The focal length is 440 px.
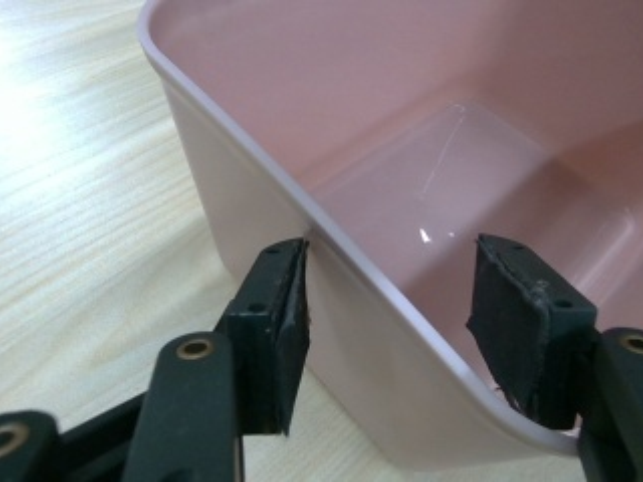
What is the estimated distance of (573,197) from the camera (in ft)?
0.824

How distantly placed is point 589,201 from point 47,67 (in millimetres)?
358

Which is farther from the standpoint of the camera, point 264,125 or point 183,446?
point 264,125

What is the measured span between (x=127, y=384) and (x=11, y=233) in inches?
4.16

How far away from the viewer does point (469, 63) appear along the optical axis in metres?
0.266

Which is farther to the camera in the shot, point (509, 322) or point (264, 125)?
point (264, 125)

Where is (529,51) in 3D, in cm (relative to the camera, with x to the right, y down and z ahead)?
(12.1, -11.0, 24.3)

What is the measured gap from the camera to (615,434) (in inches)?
2.25

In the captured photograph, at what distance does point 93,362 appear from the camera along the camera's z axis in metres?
0.198

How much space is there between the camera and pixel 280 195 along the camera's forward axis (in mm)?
93

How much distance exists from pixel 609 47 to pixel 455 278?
141mm

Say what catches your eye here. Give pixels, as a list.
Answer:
- box wall (234,201)

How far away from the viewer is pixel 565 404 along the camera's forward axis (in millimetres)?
69

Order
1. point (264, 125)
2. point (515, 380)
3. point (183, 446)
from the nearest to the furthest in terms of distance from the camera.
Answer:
point (183, 446), point (515, 380), point (264, 125)

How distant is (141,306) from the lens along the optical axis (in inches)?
8.38

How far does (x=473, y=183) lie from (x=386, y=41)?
0.318ft

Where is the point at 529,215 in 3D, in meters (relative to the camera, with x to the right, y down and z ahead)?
(0.121, -0.015, 0.244)

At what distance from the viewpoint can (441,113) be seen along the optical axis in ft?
0.924
